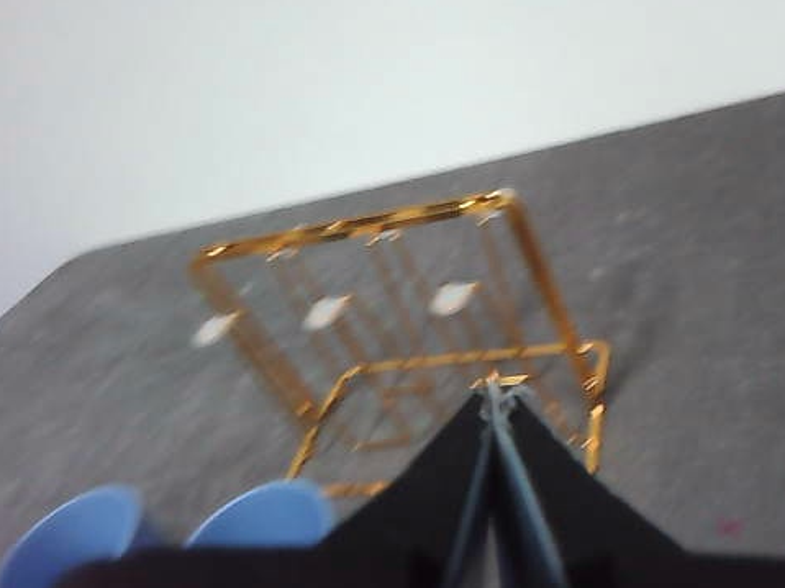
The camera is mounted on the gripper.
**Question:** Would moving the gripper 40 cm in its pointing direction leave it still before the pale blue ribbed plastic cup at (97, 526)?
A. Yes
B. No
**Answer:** B.

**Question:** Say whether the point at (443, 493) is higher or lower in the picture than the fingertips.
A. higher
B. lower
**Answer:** B.

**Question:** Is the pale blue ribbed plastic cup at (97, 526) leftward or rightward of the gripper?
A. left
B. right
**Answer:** A.

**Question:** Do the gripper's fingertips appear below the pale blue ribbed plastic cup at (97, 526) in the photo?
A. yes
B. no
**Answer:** B.

